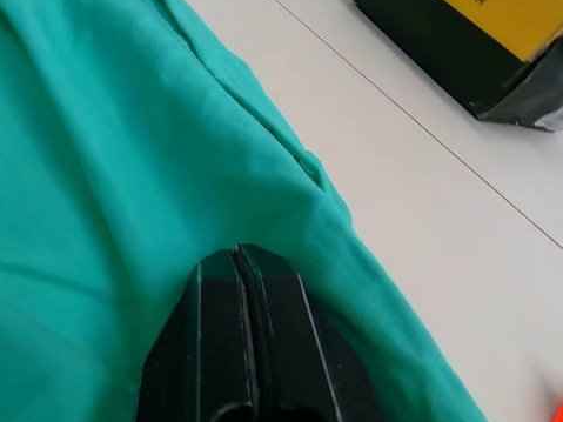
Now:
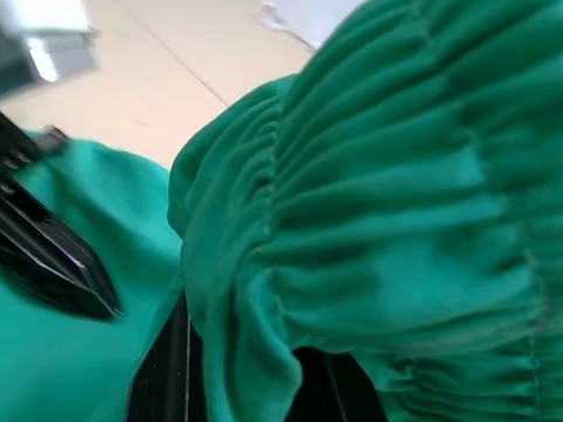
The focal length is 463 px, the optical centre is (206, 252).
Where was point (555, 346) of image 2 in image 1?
out of view
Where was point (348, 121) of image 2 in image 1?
out of view
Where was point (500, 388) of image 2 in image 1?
out of view
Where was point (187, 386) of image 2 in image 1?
on the gripper
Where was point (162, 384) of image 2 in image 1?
on the gripper
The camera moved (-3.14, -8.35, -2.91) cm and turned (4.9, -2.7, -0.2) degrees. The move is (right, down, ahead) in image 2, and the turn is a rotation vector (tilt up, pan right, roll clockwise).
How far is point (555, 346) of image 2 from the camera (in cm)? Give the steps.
Same point in image 1: out of view, so can't triangulate
Depth by eye ≈ 6.8 cm
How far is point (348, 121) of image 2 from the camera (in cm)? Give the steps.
Same point in image 1: out of view, so can't triangulate
Depth by eye ≈ 6.0 cm
